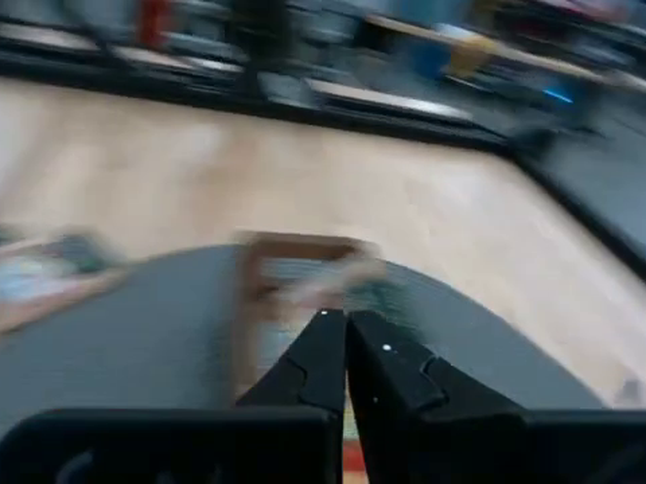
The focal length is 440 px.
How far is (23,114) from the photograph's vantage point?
378 mm

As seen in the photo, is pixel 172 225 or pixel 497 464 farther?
pixel 172 225

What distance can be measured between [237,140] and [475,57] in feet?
6.152

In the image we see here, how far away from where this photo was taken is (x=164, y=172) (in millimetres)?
364

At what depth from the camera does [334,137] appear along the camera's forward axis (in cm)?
51.6

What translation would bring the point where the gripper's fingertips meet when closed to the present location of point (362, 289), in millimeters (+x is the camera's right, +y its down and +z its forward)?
(14, 4, 107)

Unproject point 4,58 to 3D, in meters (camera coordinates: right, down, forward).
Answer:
(-0.314, -0.181, 0.416)

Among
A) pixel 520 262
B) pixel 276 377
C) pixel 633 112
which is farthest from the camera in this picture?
pixel 633 112

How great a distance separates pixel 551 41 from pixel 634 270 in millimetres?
2350

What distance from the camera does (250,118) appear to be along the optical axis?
49.6 centimetres

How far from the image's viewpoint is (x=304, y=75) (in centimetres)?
51.5

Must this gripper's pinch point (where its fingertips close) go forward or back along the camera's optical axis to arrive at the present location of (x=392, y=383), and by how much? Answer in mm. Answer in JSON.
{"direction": "back", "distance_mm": 40}

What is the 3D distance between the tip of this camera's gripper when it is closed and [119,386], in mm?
144

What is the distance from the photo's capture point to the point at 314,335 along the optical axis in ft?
0.285

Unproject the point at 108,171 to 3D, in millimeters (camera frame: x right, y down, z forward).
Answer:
(-173, -57, 344)

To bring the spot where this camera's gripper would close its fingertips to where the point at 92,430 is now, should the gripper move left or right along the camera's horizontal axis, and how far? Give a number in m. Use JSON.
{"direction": "left", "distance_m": 0.024}

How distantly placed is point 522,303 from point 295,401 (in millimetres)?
333

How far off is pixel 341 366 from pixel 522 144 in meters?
0.622

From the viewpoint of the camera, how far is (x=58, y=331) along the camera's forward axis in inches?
8.47

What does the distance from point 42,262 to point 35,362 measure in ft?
0.241

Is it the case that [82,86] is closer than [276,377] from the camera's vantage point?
No

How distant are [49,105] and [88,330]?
0.289m

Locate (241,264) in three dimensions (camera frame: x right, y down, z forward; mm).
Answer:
(-42, 11, 222)

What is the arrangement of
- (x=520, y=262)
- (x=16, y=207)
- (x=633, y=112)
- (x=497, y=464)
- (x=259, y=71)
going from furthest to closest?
(x=633, y=112) → (x=259, y=71) → (x=520, y=262) → (x=16, y=207) → (x=497, y=464)

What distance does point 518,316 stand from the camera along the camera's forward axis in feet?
1.105

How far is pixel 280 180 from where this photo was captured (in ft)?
1.330

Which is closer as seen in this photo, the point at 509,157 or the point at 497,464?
the point at 497,464
